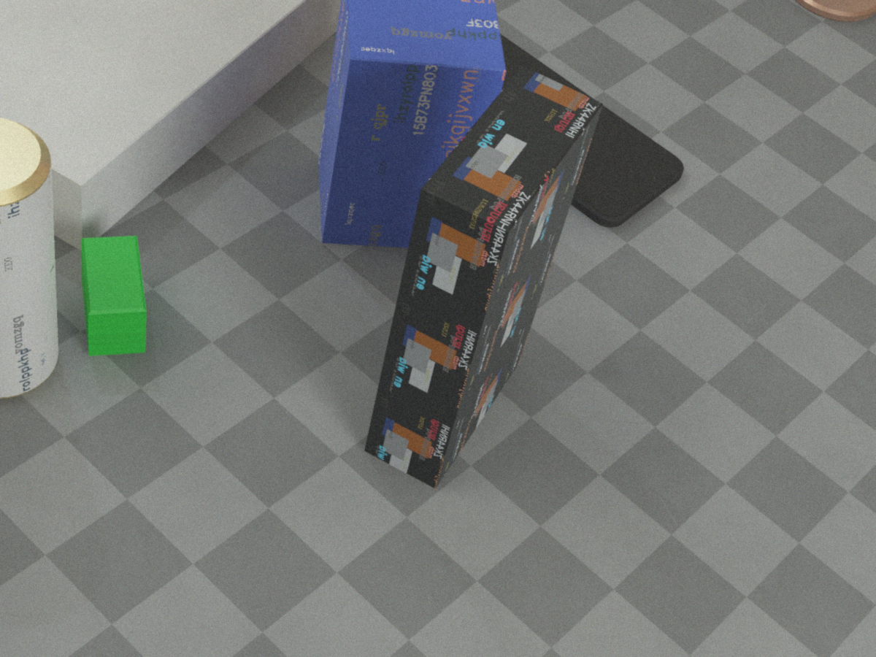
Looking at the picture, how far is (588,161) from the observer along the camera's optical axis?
0.87 metres

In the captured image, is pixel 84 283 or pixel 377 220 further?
pixel 377 220

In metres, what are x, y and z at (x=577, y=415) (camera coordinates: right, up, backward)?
(0.069, -0.043, -0.760)

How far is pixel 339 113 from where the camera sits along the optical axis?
747 millimetres

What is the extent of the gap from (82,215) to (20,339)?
0.323 feet

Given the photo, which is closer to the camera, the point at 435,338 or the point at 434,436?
the point at 435,338

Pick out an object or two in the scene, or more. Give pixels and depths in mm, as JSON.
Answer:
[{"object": "block", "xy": [113, 296], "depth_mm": 717}]

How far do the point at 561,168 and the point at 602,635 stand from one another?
0.693ft

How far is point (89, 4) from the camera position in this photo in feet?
2.71

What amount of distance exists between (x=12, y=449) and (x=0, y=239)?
0.372 ft

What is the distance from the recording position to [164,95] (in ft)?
2.59

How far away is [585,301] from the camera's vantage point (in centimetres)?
81.1

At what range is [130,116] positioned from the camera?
30.54 inches

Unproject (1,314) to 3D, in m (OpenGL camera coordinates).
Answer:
(-0.189, 0.006, -0.661)

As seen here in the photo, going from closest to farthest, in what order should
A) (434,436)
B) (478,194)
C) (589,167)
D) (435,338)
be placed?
(478,194) → (435,338) → (434,436) → (589,167)

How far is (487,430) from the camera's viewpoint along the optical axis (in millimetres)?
744

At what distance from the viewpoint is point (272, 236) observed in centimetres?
80.5

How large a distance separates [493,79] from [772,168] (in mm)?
248
